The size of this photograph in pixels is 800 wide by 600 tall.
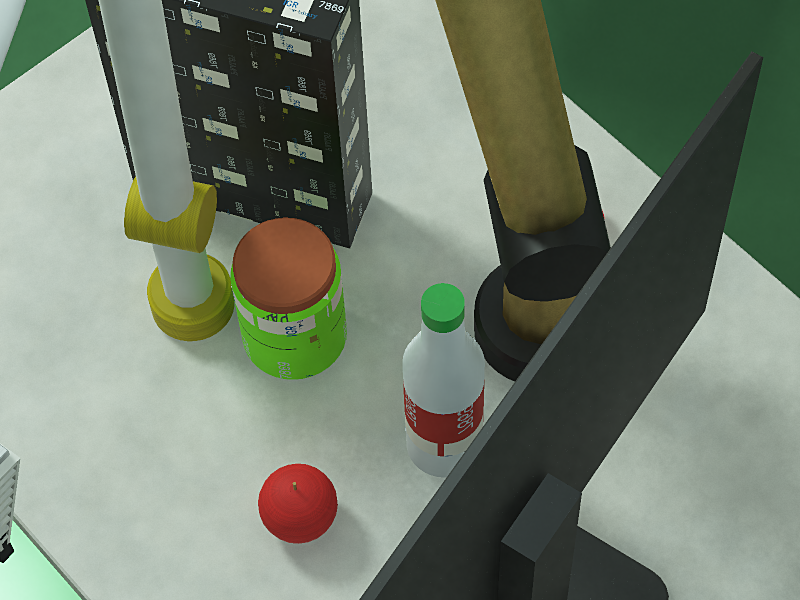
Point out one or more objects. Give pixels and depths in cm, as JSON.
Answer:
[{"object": "jar", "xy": [289, 298], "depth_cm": 150.8}]

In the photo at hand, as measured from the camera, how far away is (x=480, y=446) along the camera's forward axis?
1.084 m

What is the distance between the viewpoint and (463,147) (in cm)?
171.5

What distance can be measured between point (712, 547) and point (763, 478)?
72mm

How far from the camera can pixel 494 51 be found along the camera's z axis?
122.9 centimetres

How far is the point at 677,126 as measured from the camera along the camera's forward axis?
2.732 m

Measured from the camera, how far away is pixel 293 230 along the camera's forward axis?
5.041 feet

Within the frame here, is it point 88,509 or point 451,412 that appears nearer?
point 451,412

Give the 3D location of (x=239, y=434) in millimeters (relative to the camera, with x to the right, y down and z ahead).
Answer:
(-127, 106, 1591)

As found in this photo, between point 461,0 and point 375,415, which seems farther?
point 375,415

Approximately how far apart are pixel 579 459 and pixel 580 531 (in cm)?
20.3

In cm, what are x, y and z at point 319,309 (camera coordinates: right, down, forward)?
(-6.1, 0.7, 152.5)

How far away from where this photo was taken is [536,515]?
1252 millimetres

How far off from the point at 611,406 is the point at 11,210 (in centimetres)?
60.2

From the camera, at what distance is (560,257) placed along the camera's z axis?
1.439 metres

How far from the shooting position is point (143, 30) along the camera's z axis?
4.284 feet

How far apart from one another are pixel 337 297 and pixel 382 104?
10.21 inches

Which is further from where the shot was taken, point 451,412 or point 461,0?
point 451,412
